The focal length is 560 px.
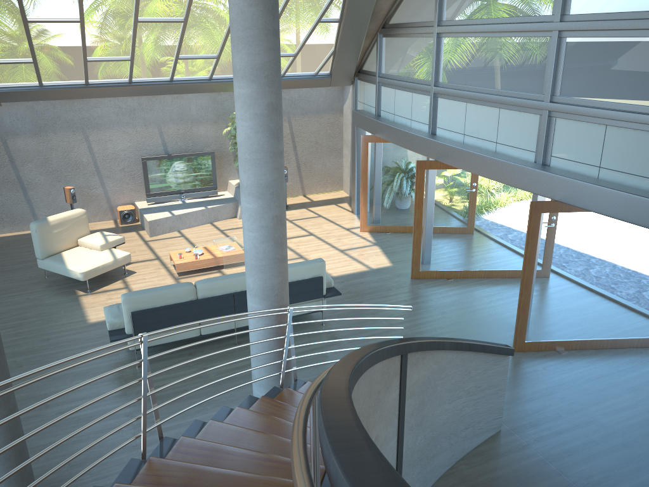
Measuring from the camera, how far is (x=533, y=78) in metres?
6.86

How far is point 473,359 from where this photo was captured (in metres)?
5.00

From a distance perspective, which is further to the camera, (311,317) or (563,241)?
(311,317)

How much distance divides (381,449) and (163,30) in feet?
25.6

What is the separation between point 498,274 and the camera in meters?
9.27

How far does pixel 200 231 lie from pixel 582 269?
7555mm

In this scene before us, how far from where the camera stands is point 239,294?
7135 mm

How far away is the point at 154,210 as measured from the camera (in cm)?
1194

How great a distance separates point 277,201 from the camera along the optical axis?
15.3 feet

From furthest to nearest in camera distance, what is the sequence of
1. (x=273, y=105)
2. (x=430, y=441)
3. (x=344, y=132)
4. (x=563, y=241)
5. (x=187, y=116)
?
(x=344, y=132) → (x=187, y=116) → (x=563, y=241) → (x=430, y=441) → (x=273, y=105)

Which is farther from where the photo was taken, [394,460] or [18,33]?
[18,33]

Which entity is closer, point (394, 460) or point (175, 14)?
point (394, 460)

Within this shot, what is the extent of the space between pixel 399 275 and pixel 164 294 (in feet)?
13.6

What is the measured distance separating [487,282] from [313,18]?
17.6ft

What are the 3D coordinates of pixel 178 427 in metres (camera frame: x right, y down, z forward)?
(-1.51, 1.90, 5.81)

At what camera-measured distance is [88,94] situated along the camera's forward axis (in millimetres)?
10572

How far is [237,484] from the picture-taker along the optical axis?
9.92 feet

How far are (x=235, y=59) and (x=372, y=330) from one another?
447cm

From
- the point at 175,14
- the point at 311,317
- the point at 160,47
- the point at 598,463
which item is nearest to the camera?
the point at 598,463

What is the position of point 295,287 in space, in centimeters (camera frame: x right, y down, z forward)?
(-38, 58, 745)

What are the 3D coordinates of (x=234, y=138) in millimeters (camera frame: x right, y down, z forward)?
(-1993, -2315, 12402)

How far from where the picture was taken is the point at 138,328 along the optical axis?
6.72 meters

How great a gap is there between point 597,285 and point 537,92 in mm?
2465
